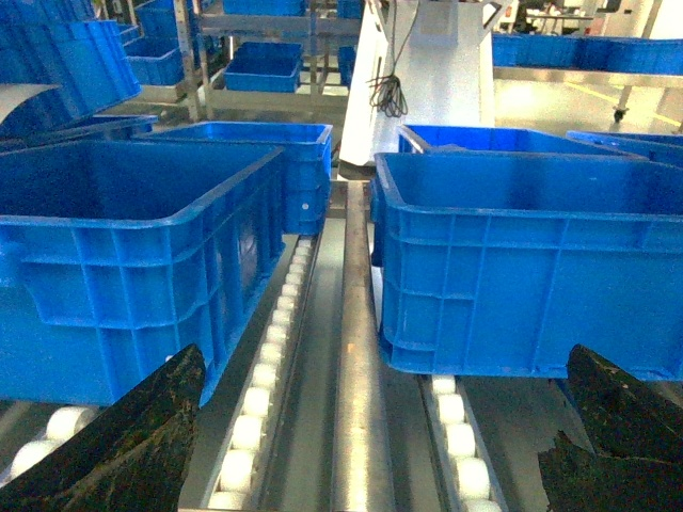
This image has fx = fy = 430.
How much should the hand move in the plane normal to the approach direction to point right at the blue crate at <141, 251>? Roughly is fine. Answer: left by 146 millimetres, down by 64 millimetres
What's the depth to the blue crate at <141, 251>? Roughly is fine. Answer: roughly 280 millimetres
